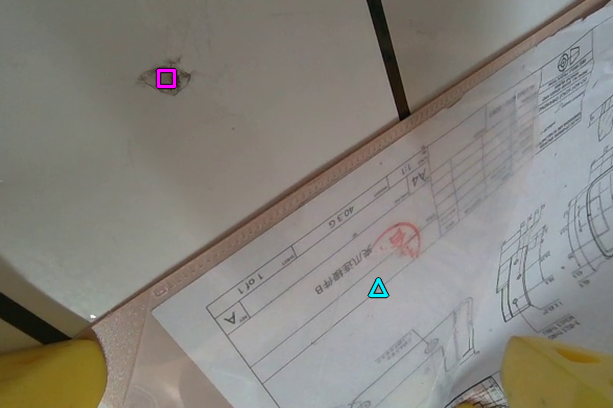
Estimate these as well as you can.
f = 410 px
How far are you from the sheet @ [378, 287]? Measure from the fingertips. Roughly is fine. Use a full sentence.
Right now, the sheet @ [378, 287] is 6 centimetres from the gripper tips.
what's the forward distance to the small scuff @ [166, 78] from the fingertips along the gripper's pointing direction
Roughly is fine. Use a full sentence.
Along the tool axis, the small scuff @ [166, 78] sits beyond the tool tip by 1 centimetre.
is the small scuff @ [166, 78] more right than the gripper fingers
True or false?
false
